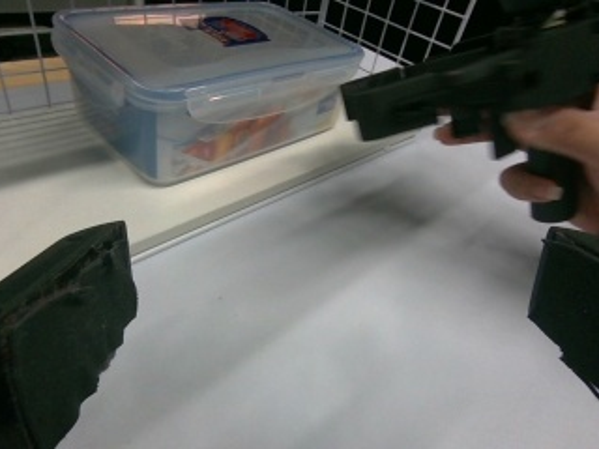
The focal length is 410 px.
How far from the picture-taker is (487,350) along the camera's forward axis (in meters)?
0.229

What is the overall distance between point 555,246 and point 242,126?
0.716 ft

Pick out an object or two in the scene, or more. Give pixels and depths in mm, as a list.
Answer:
- box (201, 79): 229 mm

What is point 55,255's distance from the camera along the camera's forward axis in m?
0.072

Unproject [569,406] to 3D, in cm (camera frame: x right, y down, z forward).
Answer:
(14.1, 9.5, 21.2)

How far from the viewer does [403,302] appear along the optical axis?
0.243 meters

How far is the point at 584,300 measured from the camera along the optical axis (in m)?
0.077

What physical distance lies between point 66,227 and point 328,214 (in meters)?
0.165

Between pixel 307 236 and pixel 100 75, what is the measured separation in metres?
0.158

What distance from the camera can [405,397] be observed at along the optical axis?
0.648 ft

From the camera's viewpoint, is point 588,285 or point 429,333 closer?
point 588,285

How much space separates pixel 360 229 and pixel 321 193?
0.043 metres

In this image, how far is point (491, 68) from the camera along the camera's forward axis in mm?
180

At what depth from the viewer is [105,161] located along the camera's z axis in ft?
0.864

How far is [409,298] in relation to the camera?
0.246 metres

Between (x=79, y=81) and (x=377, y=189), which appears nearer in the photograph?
(x=79, y=81)

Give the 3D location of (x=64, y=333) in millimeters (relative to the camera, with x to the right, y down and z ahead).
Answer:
(-38, 18, 65)
